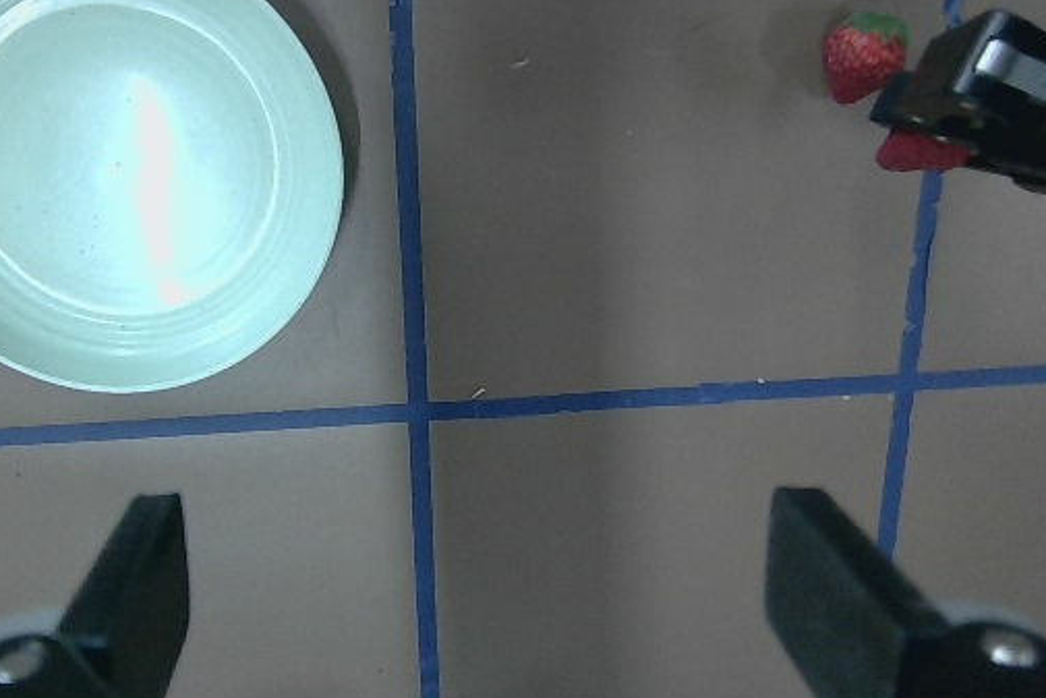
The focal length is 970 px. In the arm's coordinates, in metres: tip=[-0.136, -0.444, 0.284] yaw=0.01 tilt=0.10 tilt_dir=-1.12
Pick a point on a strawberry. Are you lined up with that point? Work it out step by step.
Strawberry: at (866, 48)
Where the gripper would land: (417, 175)
Error right in the picture ≈ 0.183 m
Error up in the picture ≈ 0.052 m
Picture right, in the arm's axes = (cos(yaw), sin(yaw)) = (cos(0.01), sin(0.01)) = (1.000, 0.010)
Picture up, in the arm's axes = (-sin(yaw), cos(yaw)) = (-0.010, 1.000)
Move = error right · picture right + error up · picture up = 0.183 · (1.000, 0.010) + 0.052 · (-0.010, 1.000) = (0.182, 0.054) m
Goal = tip + move = (-0.136, -0.444) + (0.182, 0.054) = (0.046, -0.390) m
Length of the move = √(0.182² + 0.054²) = 0.190 m
Lined up (within 0.02 m)? 0.190 ≥ 0.02, so no
